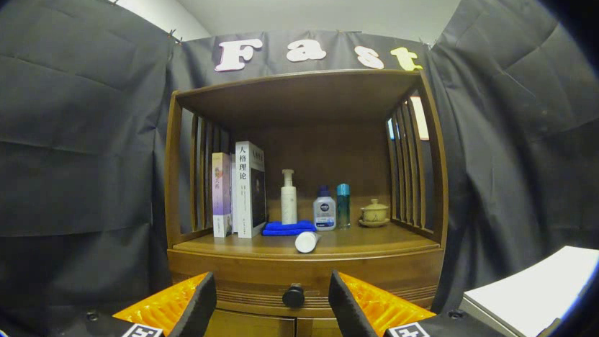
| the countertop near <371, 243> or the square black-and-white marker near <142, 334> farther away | the countertop |
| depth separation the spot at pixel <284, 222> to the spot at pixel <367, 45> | 76 cm |
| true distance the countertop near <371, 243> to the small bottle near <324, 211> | 19 cm |
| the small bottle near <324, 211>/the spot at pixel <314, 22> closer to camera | the small bottle near <324, 211> |
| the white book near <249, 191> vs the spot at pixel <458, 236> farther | the spot at pixel <458, 236> |
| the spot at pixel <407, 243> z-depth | 41 cm |
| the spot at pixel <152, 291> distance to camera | 75 cm |
